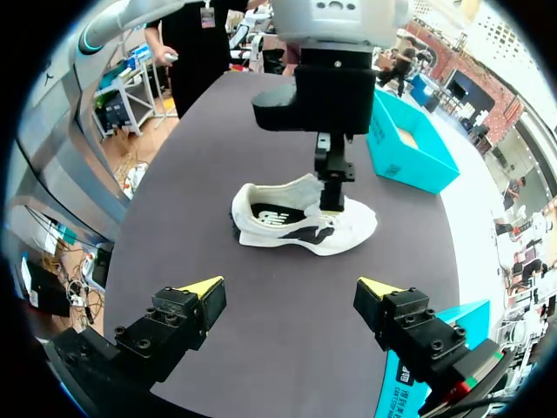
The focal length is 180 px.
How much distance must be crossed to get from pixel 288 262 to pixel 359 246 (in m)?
0.163

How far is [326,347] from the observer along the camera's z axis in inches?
10.82

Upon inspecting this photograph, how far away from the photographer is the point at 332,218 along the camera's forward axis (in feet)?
1.014

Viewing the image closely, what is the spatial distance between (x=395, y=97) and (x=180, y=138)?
80.5 centimetres

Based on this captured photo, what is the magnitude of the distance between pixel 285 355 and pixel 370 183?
46.4 centimetres

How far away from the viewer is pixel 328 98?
124mm

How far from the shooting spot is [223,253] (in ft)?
1.067

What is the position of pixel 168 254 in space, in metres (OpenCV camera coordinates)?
(-0.245, 0.081, 0.300)

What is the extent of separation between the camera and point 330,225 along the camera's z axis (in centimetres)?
30.9

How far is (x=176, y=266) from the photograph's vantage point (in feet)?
0.966

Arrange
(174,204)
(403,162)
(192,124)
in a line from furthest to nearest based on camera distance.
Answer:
(192,124) > (403,162) > (174,204)

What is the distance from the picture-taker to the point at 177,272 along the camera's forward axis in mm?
290

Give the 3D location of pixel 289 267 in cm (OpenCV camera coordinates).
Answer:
(-0.4, 10.2, 33.7)

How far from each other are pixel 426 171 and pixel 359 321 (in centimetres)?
46.1

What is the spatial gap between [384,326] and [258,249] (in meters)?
0.296

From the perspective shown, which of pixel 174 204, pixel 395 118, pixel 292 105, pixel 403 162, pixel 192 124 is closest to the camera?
pixel 292 105

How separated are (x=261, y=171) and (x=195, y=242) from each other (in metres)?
0.223

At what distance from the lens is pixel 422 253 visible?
1.318ft

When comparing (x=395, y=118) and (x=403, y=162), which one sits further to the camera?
(x=395, y=118)

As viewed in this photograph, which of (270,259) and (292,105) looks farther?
(270,259)

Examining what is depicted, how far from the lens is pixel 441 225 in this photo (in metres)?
0.466

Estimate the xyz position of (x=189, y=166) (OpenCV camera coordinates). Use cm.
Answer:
(-25.5, -11.8, 39.8)

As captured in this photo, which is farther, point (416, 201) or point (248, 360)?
point (416, 201)
